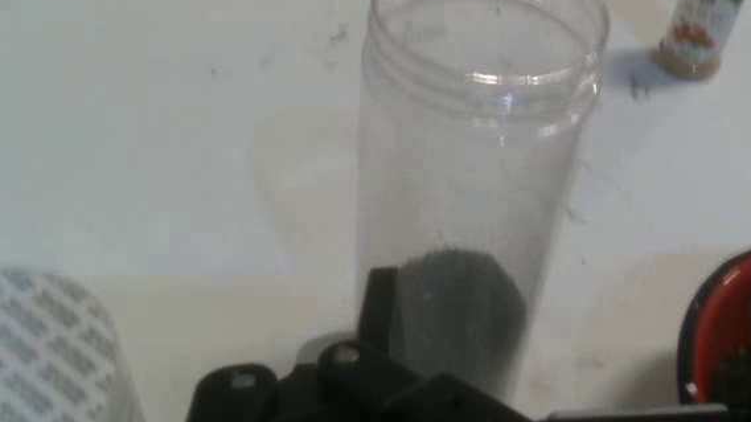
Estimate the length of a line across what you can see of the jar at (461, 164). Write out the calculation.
Actual span ≈ 5.8 cm
Edge pixels: (359, 147), (567, 182)
Span in pixels = √((567 − 359)² + (182 − 147)²) = 211 px
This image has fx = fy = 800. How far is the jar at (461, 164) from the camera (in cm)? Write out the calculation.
Distance from the camera = focal length × actual span / span in pixels = 800 × 5.8 / 211 = 22.0 cm
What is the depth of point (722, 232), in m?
0.391
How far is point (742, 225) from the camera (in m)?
0.396
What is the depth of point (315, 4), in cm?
49.6
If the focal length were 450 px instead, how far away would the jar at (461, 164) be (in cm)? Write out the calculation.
Distance from the camera = focal length × actual span / span in pixels = 450 × 5.8 / 211 = 12.4 cm
